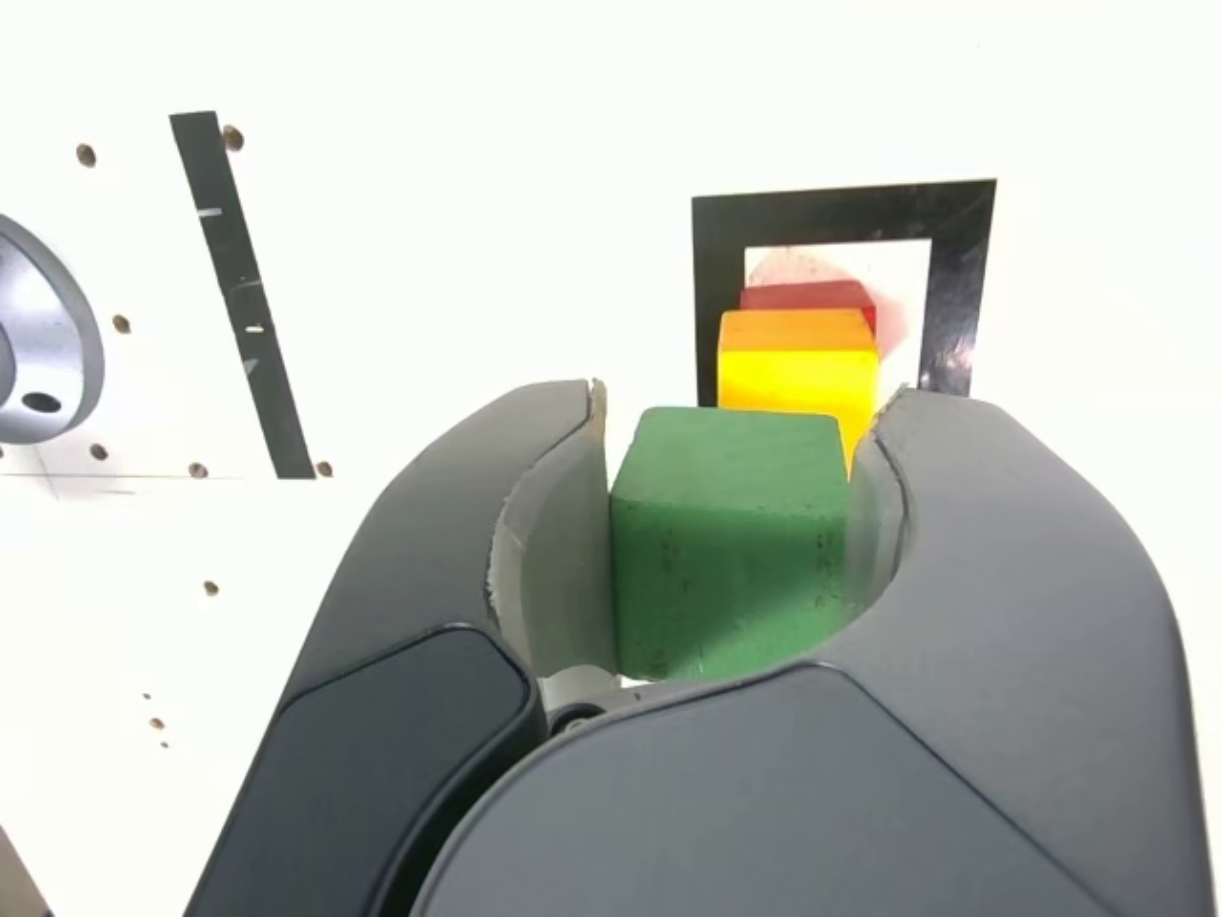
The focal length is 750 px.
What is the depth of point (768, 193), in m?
0.252
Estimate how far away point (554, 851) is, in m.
0.052
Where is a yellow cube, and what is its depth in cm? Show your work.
Location: (799, 362)
Endpoints: (718, 389), (875, 389)
Apparent span = 875 - 718 = 157 px
Physical span ≈ 4.0 cm
Distance = focal length · physical span / apparent span = 750 · 4.0 / 157 = 19.1 cm
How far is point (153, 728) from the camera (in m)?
0.429
